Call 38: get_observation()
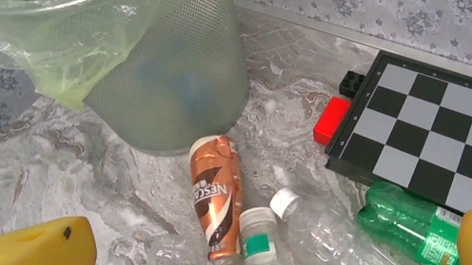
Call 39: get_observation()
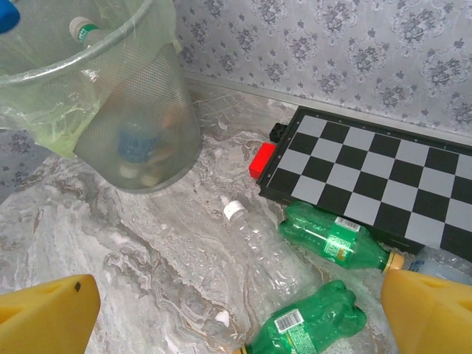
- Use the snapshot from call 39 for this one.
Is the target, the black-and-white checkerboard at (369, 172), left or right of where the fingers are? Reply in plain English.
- Compared with the jaws, the black-and-white checkerboard at (369, 172) is off to the right.
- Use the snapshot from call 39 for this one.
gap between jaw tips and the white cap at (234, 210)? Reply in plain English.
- From the fingertips, the distance to the white cap at (234, 210) comes to 0.338 m.
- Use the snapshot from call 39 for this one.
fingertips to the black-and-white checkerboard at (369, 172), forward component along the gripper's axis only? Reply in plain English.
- In the gripper's forward direction, the gap from the tips to the black-and-white checkerboard at (369, 172) measures 0.322 m.
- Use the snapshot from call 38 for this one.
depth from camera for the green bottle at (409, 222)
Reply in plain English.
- The estimated depth of the green bottle at (409, 222) from the camera is 0.363 m.
